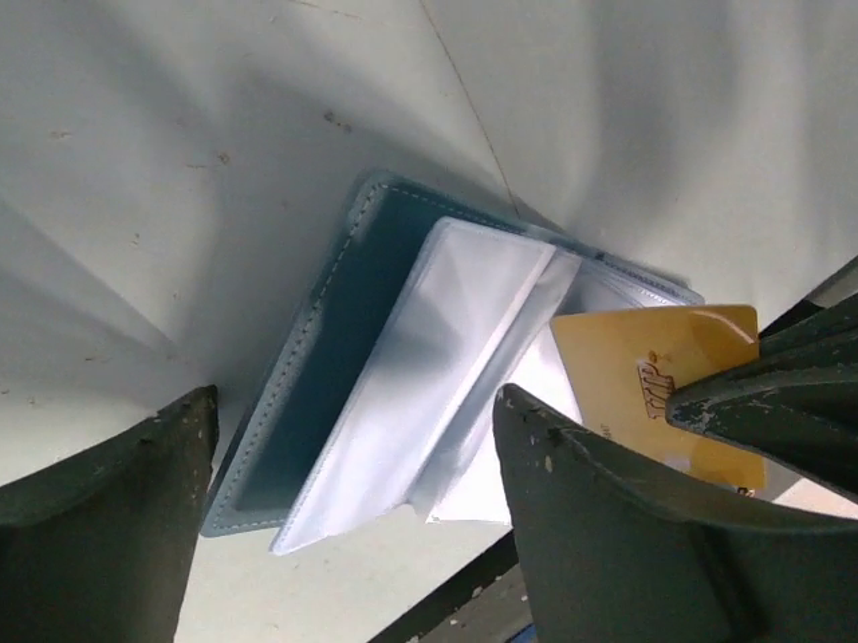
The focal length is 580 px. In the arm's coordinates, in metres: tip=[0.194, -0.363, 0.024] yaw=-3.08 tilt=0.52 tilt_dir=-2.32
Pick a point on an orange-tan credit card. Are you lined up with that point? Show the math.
Orange-tan credit card: pixel (640, 351)
Going straight down, the gripper lands at: (332, 366)
Error right in the image ≈ 0.093 m
Error up in the image ≈ -0.006 m, ignoring height (the point only appears above the landing spot because of the viewpoint)
Image right, in the arm's axes = (cos(yaw), sin(yaw)) = (cos(-3.08), sin(-3.08)) = (-0.998, -0.062)
Image up, in the arm's axes = (-sin(yaw), cos(yaw)) = (0.062, -0.998)
Move = error right × image right + error up × image up = 0.093 × (-0.998, -0.062) + (-0.006) × (0.062, -0.998) = (-0.093, 0.000) m
New position = tip + move = (0.194, -0.363) + (-0.093, 0.000) = (0.101, -0.363) m
Length of the move = √((-0.093)² + 0.000²) = 0.093 m
Lined up (within 0.02 m)? 0.093 ≥ 0.02, so no
